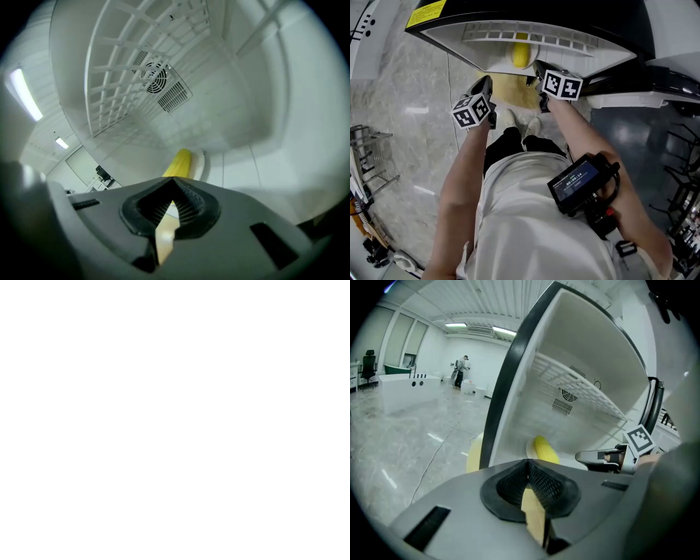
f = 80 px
Measured from the camera, is the surface at [501, 403] farther than the surface at [573, 461]? Return JSON.
Answer: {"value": false}
Which is nearer in depth, the person at [461, 370] or the surface at [494, 403]? Return JSON.
Answer: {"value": "surface at [494, 403]"}
Please identify which of the surface at [467, 466] and the surface at [485, 376] is nearest the camera. Return JSON.
Answer: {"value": "surface at [467, 466]"}
What distance separates the surface at [599, 384] from the person at [461, 370]? (Unit: cm) Return JSON.
Answer: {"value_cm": 437}
How much extra depth does the surface at [472, 371] have over the surface at [599, 384]? (Unit: cm) Return JSON.
Answer: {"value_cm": 266}
